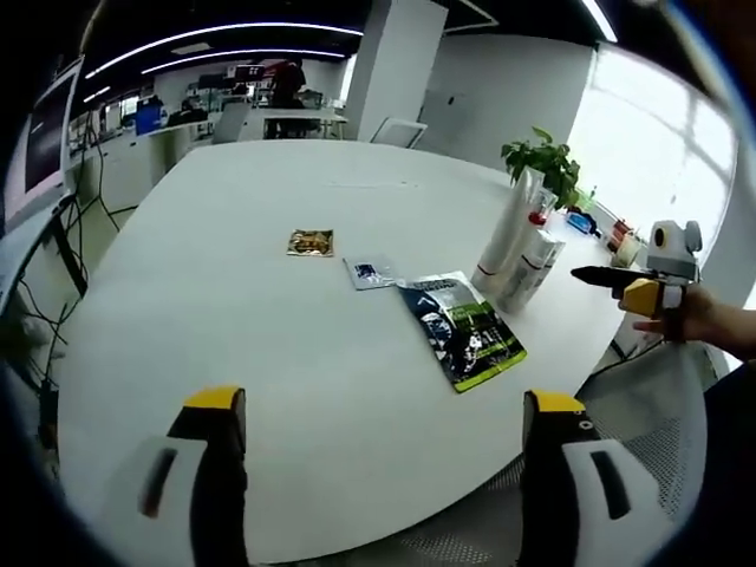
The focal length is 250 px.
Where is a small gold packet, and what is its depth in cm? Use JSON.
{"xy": [312, 243], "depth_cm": 34.7}
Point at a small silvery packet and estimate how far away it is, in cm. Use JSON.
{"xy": [371, 273], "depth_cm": 32.5}
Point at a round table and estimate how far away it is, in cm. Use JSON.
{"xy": [213, 307], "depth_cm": 22.5}
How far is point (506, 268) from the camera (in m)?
0.327
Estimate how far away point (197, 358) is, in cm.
17.9
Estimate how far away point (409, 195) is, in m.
0.582
